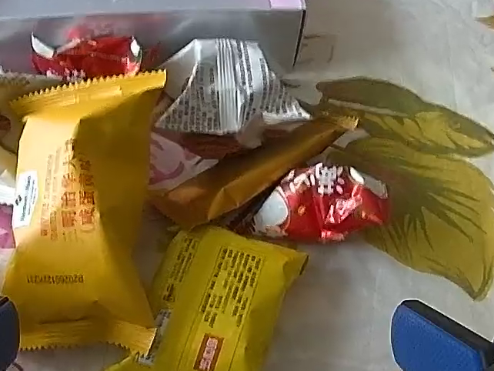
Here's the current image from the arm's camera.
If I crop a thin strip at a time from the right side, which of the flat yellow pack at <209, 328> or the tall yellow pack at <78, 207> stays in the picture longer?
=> the tall yellow pack
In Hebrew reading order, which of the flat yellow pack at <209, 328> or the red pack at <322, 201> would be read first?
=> the red pack
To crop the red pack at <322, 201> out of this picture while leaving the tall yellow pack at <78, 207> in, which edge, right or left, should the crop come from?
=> right
